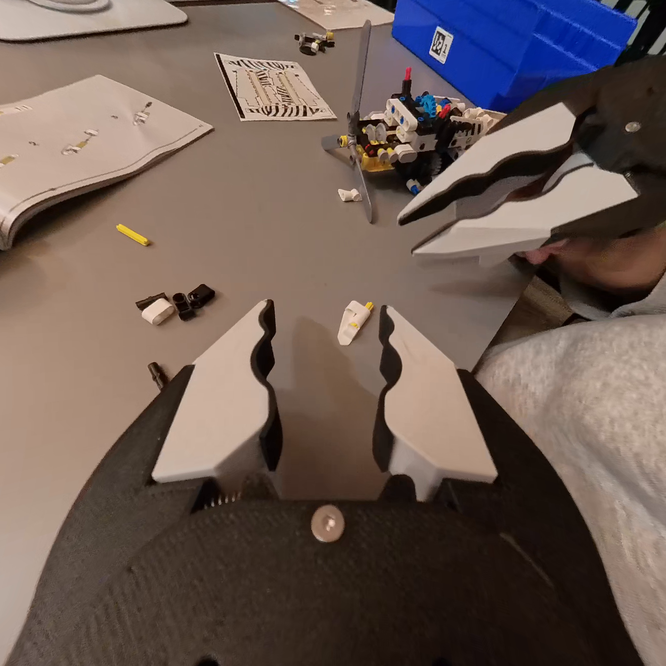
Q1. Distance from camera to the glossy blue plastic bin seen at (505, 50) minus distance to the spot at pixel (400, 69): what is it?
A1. -3.0 inches

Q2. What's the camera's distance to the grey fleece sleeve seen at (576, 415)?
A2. 5.2 inches

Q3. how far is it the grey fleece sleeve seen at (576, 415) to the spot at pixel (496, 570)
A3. 4.9 inches

